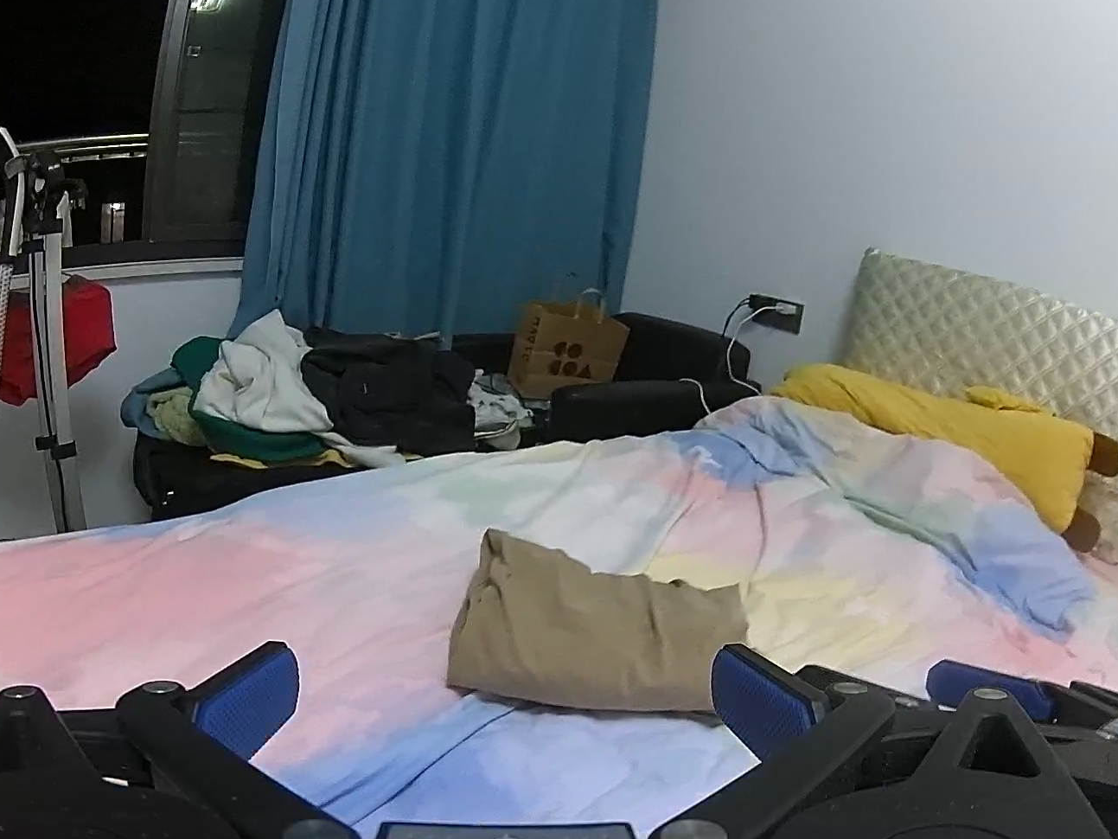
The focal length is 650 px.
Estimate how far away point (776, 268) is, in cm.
171.2
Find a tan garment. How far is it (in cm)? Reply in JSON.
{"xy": [546, 631], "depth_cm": 53.4}
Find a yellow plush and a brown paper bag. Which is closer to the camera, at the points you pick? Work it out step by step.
Yellow plush: at (1036, 448), depth: about 92.9 cm
Brown paper bag: at (565, 342), depth: about 202.3 cm
Comparison: 92.9 < 202.3
Closer to the camera: yellow plush
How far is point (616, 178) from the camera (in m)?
2.131
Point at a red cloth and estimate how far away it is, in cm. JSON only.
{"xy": [90, 335], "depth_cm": 121.0}
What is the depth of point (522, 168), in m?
1.968
